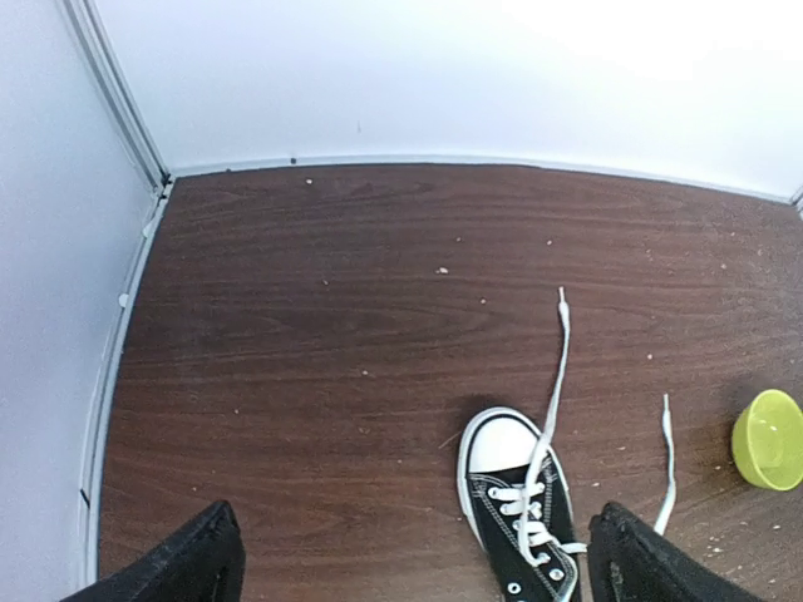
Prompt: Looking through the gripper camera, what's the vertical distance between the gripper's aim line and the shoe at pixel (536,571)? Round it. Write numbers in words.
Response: Down twenty-one centimetres

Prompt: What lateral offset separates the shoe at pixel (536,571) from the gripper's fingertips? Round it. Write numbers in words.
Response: Right nine centimetres

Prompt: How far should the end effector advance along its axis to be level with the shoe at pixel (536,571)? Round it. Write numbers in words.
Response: Eleven centimetres

